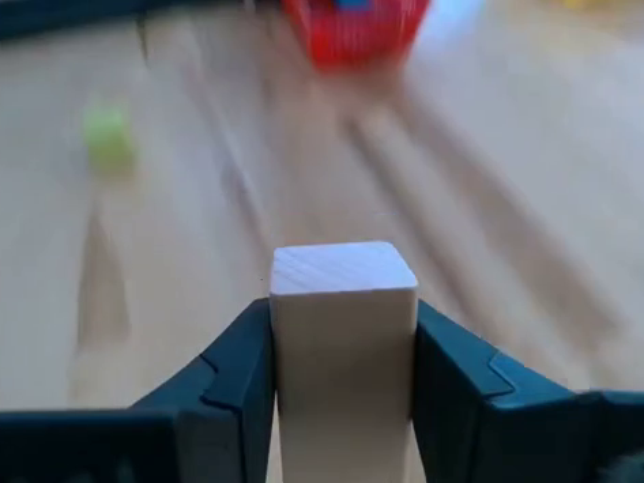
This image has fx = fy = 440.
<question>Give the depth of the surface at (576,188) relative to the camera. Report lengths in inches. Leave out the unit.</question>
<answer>12.8</answer>
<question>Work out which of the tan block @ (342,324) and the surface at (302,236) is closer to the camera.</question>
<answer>tan block @ (342,324)</answer>
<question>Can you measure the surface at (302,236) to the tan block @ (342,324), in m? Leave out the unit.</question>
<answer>0.208</answer>
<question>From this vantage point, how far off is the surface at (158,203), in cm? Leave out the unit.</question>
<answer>30.4</answer>
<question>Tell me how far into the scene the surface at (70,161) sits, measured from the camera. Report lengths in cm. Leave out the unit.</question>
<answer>32.6</answer>
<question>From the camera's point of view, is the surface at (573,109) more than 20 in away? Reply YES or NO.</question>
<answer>NO</answer>
